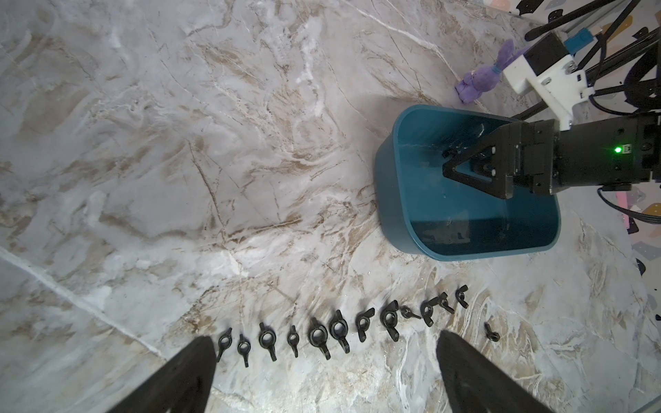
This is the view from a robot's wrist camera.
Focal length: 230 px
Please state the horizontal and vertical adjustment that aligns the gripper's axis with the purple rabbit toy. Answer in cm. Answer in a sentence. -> The offset is 22.4 cm right and 9.9 cm up.
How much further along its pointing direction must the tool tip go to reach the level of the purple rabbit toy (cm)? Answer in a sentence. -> The purple rabbit toy is 32.0 cm ahead.
